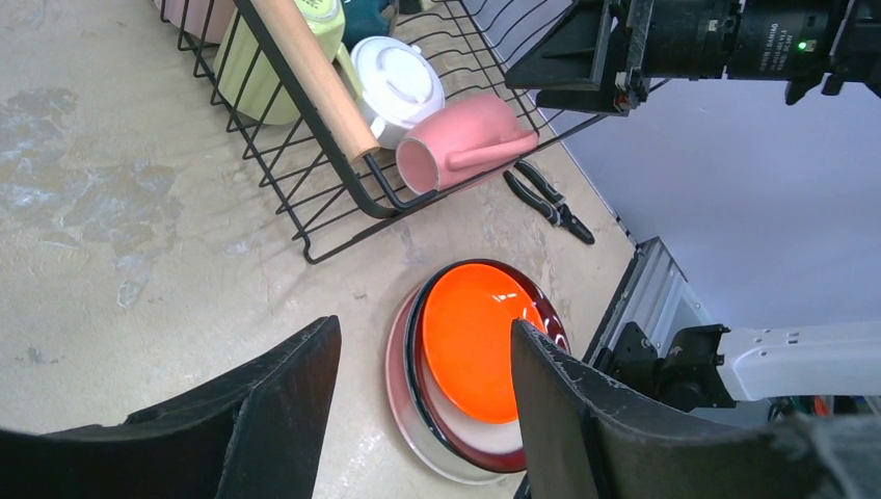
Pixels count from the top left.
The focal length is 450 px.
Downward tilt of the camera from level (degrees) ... 50
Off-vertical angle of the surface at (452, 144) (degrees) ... 69
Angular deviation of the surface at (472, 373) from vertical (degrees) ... 82
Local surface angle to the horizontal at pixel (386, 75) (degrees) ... 8
